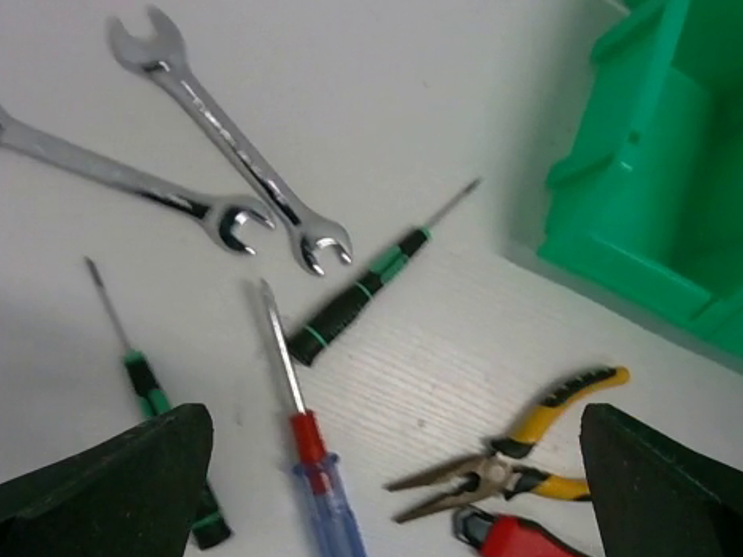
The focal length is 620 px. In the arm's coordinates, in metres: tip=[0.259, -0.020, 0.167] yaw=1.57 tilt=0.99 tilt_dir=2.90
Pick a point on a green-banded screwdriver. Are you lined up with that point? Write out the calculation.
Green-banded screwdriver: at (211, 530)
Spot straight below the gripper: (291, 402)
Error right in the image ≈ -0.037 m
Error up in the image ≈ -0.058 m
Image right, in the arm's axes = (cos(yaw), sin(yaw)) = (cos(1.57), sin(1.57)) = (0.001, 1.000)
Image up, in the arm's axes = (-sin(yaw), cos(yaw)) = (-1.000, 0.001)
Move = error right × image right + error up × image up = -0.037 × (0.001, 1.000) + (-0.058) × (-1.000, 0.001) = (0.058, -0.037) m
New position = tip + move = (0.259, -0.020) + (0.058, -0.037) = (0.317, -0.057) m
Length of the move = √(0.058² + (-0.037)²) = 0.069 m
Lined up (within 0.02 m)? 0.069 ≥ 0.02, so no
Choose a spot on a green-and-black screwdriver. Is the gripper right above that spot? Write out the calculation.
Green-and-black screwdriver: at (338, 314)
Spot straight below the gripper: (291, 402)
Error right in the image ≈ 0.021 m
Error up in the image ≈ 0.044 m
Image right, in the arm's axes = (cos(yaw), sin(yaw)) = (cos(1.57), sin(1.57)) = (0.001, 1.000)
Image up, in the arm's axes = (-sin(yaw), cos(yaw)) = (-1.000, 0.001)
Move = error right × image right + error up × image up = 0.021 × (0.001, 1.000) + 0.044 × (-1.000, 0.001) = (-0.044, 0.021) m
New position = tip + move = (0.259, -0.020) + (-0.044, 0.021) = (0.215, 0.001) m
Length of the move = √((-0.044)² + 0.021²) = 0.049 m
Lined up (within 0.02 m)? 0.049 ≥ 0.02, so no
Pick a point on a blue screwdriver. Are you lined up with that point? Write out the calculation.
Blue screwdriver: at (338, 538)
Spot straight below the gripper: (291, 402)
Error right in the image ≈ 0.023 m
Error up in the image ≈ -0.067 m
Image right, in the arm's axes = (cos(yaw), sin(yaw)) = (cos(1.57), sin(1.57)) = (0.001, 1.000)
Image up, in the arm's axes = (-sin(yaw), cos(yaw)) = (-1.000, 0.001)
Move = error right × image right + error up × image up = 0.023 × (0.001, 1.000) + (-0.067) × (-1.000, 0.001) = (0.067, 0.023) m
New position = tip + move = (0.259, -0.020) + (0.067, 0.023) = (0.326, 0.003) m
Length of the move = √(0.067² + 0.023²) = 0.071 m
Lined up (within 0.02 m)? 0.071 ≥ 0.02, so no
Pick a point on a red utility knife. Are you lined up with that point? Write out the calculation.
Red utility knife: at (515, 545)
Spot straight below the gripper: (291, 402)
Error right in the image ≈ 0.119 m
Error up in the image ≈ -0.078 m
Image right, in the arm's axes = (cos(yaw), sin(yaw)) = (cos(1.57), sin(1.57)) = (0.001, 1.000)
Image up, in the arm's axes = (-sin(yaw), cos(yaw)) = (-1.000, 0.001)
Move = error right × image right + error up × image up = 0.119 × (0.001, 1.000) + (-0.078) × (-1.000, 0.001) = (0.078, 0.119) m
New position = tip + move = (0.259, -0.020) + (0.078, 0.119) = (0.337, 0.099) m
Length of the move = √(0.078² + 0.119²) = 0.142 m
Lined up (within 0.02 m)? 0.142 ≥ 0.02, so no
